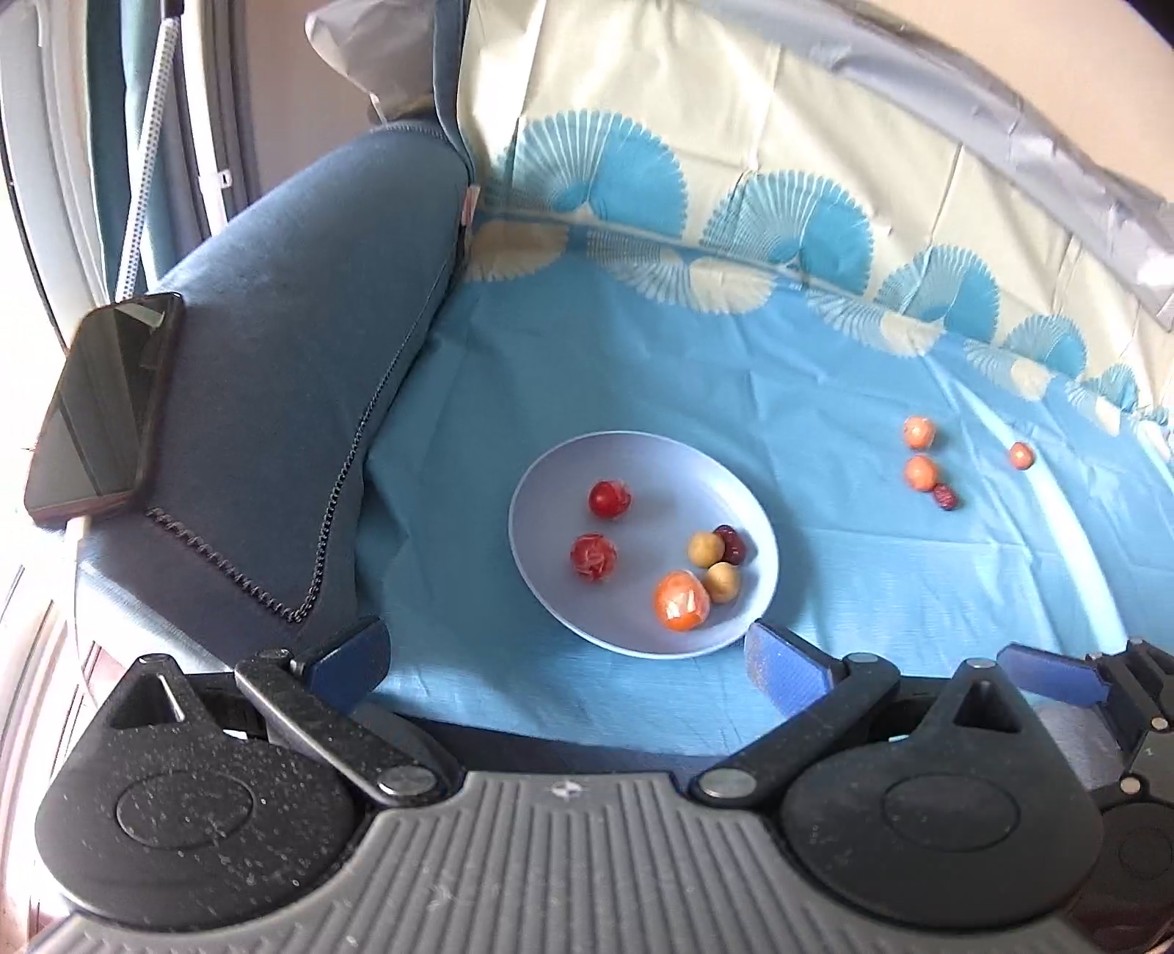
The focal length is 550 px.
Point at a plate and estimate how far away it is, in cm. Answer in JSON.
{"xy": [544, 529], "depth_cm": 37.4}
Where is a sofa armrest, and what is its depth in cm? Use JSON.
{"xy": [294, 368], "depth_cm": 29.6}
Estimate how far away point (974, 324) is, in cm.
69.7
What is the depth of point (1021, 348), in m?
0.707
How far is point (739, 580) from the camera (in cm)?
36.7
